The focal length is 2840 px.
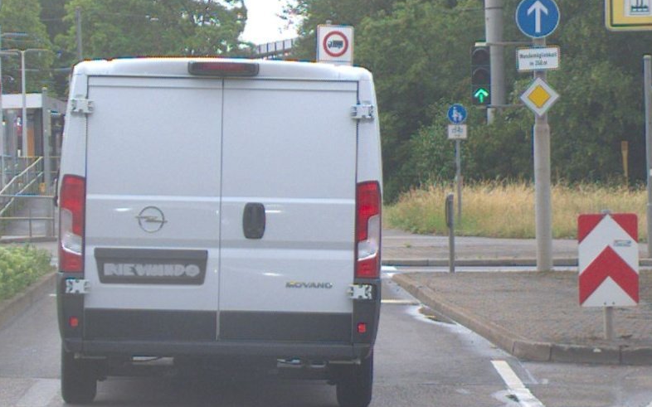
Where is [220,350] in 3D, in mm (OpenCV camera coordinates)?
(-629, 871, 16939)

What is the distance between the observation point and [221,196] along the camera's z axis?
55.7ft

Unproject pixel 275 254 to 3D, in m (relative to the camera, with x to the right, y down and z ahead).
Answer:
(-0.30, 0.31, 17.00)

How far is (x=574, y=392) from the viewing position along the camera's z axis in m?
19.3

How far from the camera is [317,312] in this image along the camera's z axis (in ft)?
55.8

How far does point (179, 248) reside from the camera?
1695cm

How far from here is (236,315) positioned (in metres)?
17.0

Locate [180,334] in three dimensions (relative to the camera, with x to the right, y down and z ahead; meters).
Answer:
(-0.87, 0.78, 16.92)

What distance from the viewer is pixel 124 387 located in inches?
666

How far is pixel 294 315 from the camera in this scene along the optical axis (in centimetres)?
1699

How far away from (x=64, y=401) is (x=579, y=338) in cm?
654

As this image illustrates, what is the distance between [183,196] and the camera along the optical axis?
1695cm

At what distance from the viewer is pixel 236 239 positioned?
17.0 meters
